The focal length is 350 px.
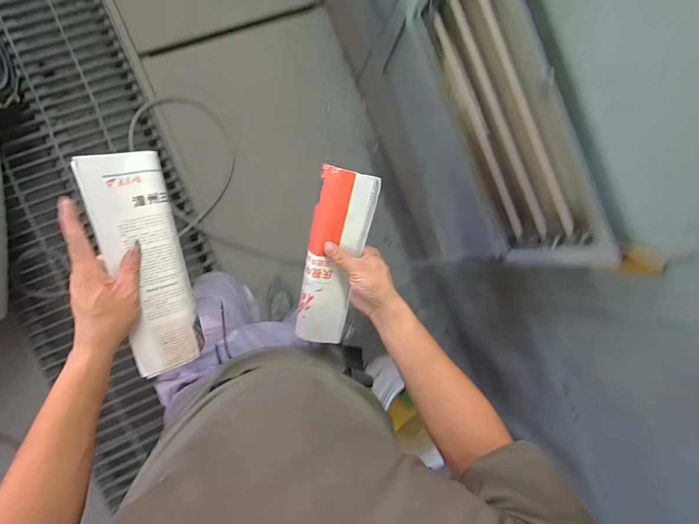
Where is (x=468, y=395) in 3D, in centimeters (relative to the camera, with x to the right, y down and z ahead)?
(15.2, 17.1, 46.6)

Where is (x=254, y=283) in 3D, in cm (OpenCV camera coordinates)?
(-37.5, 8.3, 137.4)

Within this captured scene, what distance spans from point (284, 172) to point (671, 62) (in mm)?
1148

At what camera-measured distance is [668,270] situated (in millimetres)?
634

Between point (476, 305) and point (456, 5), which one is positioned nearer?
point (456, 5)

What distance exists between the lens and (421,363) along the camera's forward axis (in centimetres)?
48.3

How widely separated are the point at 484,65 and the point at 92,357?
835mm

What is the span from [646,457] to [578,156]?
80.2 centimetres

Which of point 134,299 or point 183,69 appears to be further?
point 183,69

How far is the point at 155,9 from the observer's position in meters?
1.297

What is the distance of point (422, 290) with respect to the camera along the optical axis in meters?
1.519

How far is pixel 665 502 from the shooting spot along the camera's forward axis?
3.152ft

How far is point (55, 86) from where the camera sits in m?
1.284

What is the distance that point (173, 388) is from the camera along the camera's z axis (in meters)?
0.575

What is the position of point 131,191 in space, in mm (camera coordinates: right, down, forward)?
(-269, -87, 423)

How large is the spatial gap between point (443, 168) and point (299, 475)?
918 millimetres

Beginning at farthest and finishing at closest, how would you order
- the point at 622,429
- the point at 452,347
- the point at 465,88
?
the point at 452,347, the point at 622,429, the point at 465,88

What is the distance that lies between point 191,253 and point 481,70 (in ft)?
4.205

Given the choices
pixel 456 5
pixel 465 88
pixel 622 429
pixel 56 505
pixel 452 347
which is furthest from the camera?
pixel 452 347

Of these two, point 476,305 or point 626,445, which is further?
point 476,305

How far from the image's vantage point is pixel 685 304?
0.618 meters

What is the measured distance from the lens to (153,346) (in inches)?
17.40

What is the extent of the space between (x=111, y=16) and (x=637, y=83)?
159.0cm
